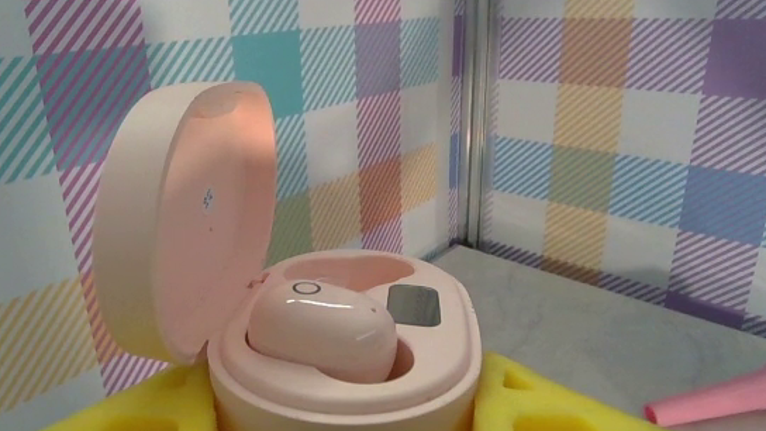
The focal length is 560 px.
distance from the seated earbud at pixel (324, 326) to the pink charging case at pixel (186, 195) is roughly 2.8 centimetres
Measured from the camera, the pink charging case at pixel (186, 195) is 8.2 centimetres away.
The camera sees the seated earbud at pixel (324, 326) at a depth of 7.3 centimetres.
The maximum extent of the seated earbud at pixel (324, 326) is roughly 2.1 centimetres.
